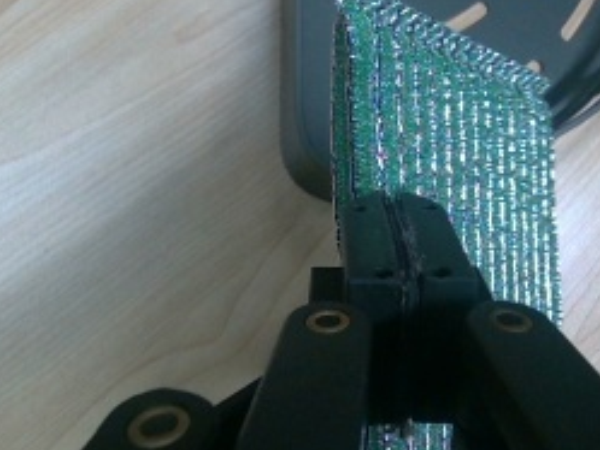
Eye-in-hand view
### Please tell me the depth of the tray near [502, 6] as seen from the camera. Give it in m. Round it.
0.26

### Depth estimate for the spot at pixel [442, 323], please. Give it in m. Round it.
0.08

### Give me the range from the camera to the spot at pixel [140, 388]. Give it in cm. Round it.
21

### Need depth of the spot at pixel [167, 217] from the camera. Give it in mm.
220

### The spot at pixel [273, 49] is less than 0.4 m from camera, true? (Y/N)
Y

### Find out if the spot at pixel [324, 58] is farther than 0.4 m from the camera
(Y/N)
N

